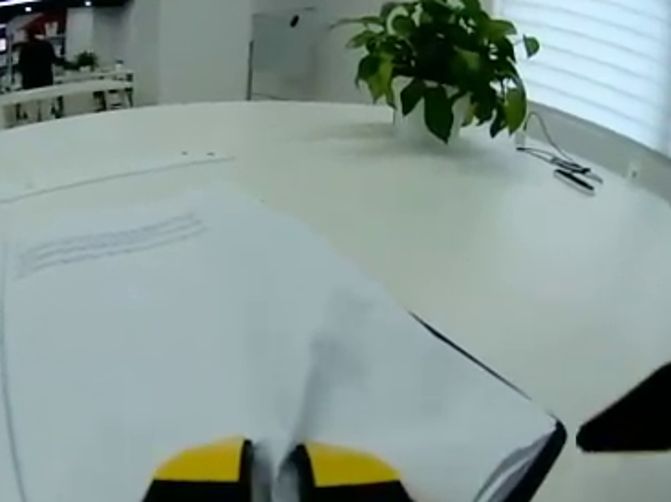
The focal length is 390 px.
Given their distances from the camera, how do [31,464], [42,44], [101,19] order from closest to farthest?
[31,464] → [42,44] → [101,19]

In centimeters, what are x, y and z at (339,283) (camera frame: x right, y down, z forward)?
(0.2, 1.8, 20.8)

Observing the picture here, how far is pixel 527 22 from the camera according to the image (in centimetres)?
180.4

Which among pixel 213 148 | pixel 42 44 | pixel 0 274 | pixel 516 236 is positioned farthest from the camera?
pixel 42 44

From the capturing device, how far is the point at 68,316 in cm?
14.8

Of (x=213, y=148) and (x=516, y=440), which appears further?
(x=213, y=148)

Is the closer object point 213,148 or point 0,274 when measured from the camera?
point 0,274

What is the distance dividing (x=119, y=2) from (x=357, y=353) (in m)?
7.588

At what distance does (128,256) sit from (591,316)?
32.4cm

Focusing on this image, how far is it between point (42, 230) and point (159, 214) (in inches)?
3.59

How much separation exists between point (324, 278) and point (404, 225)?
0.144m

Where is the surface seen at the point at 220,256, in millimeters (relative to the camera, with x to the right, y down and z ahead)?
(-67, 3, 219)

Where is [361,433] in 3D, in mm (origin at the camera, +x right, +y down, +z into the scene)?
(11, 64, 125)

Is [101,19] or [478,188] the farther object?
[101,19]

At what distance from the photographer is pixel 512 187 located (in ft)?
1.814

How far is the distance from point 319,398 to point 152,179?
316mm

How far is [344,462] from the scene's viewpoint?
92 mm

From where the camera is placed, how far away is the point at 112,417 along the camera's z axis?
4.29 inches

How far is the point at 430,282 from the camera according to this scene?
0.825 ft

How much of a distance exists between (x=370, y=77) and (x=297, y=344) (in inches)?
27.54

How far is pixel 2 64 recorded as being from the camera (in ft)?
9.330

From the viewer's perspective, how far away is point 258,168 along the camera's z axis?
42.7 cm

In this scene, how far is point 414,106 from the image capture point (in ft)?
2.170
